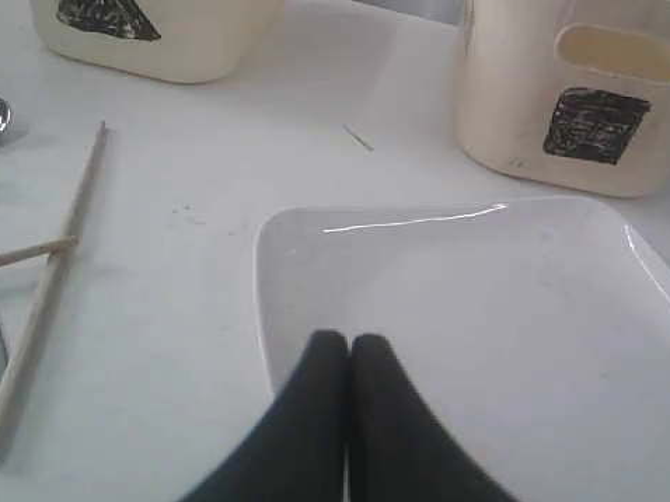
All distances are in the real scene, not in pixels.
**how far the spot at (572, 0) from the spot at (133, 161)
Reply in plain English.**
0.275 m

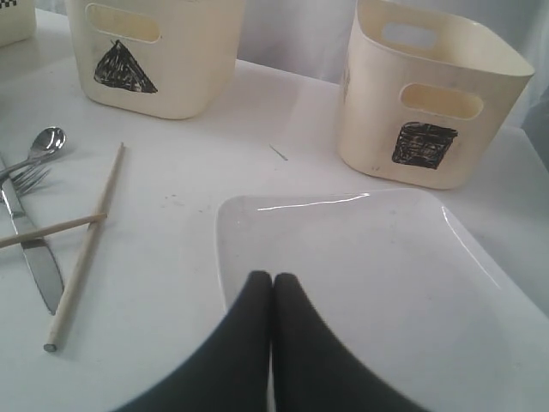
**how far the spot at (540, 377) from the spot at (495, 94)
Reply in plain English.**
0.240 m

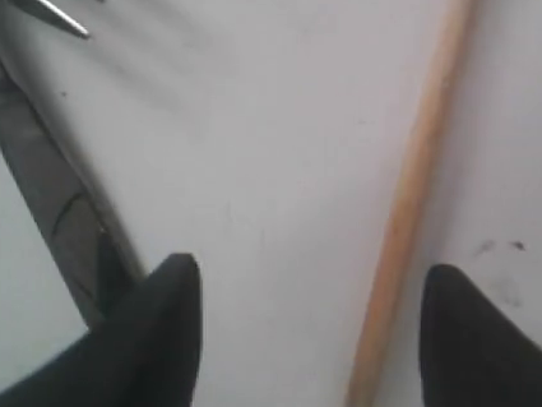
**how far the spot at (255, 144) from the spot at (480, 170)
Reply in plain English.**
0.055 m

